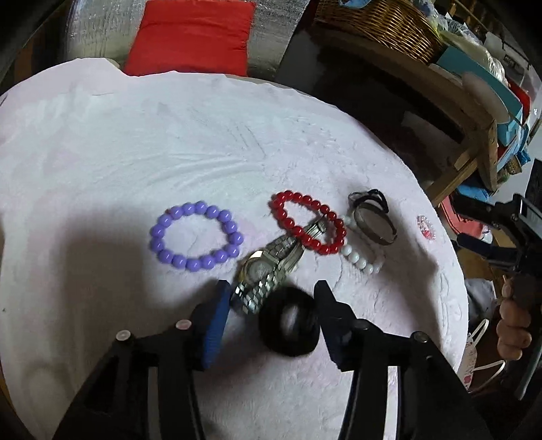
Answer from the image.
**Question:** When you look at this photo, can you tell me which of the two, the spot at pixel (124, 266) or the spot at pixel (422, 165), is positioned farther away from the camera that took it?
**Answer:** spot at pixel (422, 165)

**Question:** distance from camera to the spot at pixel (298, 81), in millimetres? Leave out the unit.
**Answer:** 797

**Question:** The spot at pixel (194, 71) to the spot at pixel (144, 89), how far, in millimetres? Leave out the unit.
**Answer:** 294

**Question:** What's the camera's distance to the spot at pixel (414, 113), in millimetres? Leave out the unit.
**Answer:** 544

